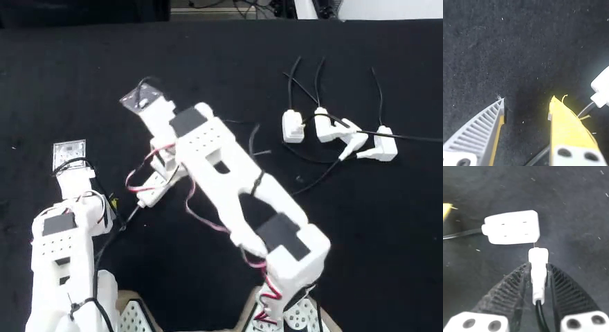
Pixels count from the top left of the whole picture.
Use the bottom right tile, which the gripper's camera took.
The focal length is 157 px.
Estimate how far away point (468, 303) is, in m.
0.206
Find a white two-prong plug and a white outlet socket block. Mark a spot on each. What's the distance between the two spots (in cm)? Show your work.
White two-prong plug: pixel (538, 256), depth ≈ 13.5 cm
White outlet socket block: pixel (512, 227), depth ≈ 14.9 cm
Offset across the image ≈ 3.7 cm
Depth offset = 14.9 - 13.5 = 1.4 cm
Straight-line distance = √(offset across the image² + depth offset²) = √(3.7² + 1.4²) = 4.0 cm
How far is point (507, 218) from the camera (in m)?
0.147
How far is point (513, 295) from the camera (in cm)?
9.3
